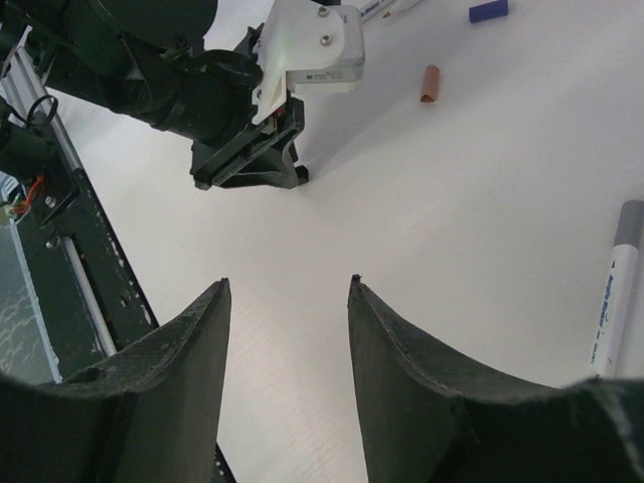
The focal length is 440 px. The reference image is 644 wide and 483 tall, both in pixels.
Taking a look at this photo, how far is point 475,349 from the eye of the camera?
0.29 m

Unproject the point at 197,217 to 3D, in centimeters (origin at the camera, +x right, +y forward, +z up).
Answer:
(-12.5, 42.8, 2.4)

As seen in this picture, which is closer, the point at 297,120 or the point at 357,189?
the point at 297,120

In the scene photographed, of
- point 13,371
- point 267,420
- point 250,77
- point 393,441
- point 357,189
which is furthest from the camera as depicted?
point 13,371

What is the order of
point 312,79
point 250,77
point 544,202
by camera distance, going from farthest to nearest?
1. point 544,202
2. point 250,77
3. point 312,79

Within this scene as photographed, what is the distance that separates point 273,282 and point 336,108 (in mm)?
172

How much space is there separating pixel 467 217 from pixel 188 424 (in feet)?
0.92

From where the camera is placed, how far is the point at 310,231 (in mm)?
373

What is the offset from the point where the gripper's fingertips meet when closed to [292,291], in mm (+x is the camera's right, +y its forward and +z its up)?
(-14, 212, -25)

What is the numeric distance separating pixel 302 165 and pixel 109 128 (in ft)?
0.98

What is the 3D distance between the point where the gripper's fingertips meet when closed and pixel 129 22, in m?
0.15

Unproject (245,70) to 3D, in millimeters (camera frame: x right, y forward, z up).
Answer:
(-47, 260, 103)

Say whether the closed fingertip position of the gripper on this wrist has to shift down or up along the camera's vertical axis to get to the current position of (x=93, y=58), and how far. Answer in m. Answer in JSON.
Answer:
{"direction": "up", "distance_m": 0.111}

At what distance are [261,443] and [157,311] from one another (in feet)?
0.53

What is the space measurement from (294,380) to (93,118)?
0.45 metres

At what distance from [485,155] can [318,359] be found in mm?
200

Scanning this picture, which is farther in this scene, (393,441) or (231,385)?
(231,385)

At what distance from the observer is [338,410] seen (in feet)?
1.03

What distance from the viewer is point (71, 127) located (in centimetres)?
57.1

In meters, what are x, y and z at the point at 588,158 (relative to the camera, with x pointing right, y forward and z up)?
(0.182, 0.307, 0.057)

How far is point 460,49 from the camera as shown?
1.228ft

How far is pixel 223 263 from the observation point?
397mm

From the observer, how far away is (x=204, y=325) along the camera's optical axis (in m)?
0.10

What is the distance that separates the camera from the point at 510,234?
1.017 feet

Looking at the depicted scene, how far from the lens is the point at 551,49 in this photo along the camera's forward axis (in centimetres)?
34.3

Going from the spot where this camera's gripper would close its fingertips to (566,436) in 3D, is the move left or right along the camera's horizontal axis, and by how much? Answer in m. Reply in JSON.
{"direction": "right", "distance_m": 0.032}

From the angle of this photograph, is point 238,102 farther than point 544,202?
No
